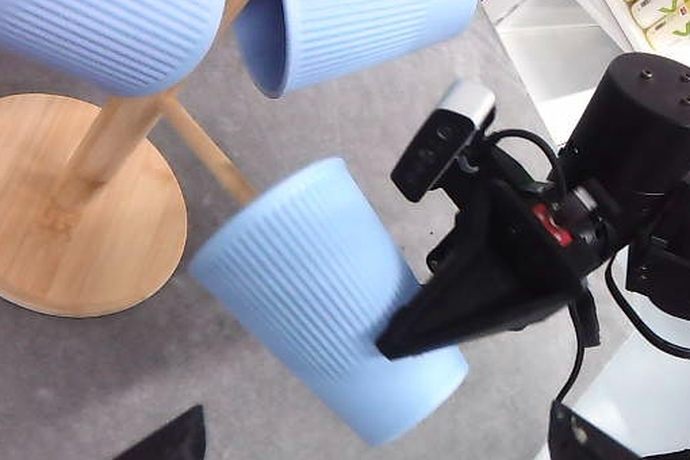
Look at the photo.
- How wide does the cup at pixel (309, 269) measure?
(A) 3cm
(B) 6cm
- B
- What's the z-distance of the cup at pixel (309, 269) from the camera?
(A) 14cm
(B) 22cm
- B
